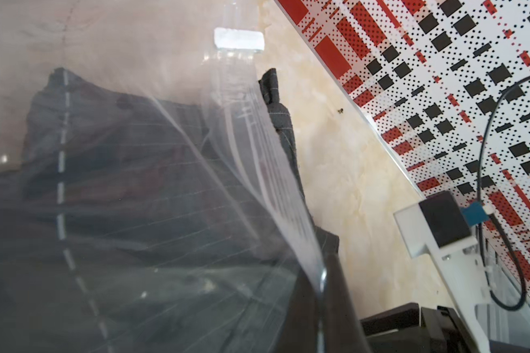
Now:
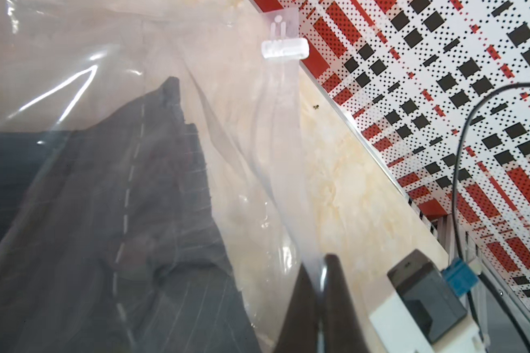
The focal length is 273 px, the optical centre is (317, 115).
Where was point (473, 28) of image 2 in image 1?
[507, 33]
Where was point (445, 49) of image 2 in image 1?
[475, 54]
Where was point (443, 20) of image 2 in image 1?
[475, 24]
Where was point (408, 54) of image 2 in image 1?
[435, 58]
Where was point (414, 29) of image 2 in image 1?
[443, 32]
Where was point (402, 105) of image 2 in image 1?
[425, 109]
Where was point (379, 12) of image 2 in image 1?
[406, 13]
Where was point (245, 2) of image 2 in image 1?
[270, 1]
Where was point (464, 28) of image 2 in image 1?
[497, 32]
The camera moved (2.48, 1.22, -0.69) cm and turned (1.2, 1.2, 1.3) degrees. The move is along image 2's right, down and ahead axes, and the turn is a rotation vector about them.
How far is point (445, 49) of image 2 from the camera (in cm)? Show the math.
In image 1: (475, 54)
Lens distortion: small
Without the rotation = (475, 54) rotated by (-1.2, -1.2, -1.3) degrees = (465, 57)
Shift in x = 465 - 445 = 20 px
Pixels from centre = 465 - 317 = 148 px
Depth = (focal length * move right - pixels from centre * move ahead) / shift = (273 * 2.48 - 148 * (-0.69)) / 20 = (677.04 - (-102.12)) / 20 = 779.16 / 20 = 39.0 cm
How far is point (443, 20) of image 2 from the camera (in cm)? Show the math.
In image 1: (475, 24)
Lens distortion: small, but non-square pixels can throw off triangulation
Estimated depth: about 37.0 cm
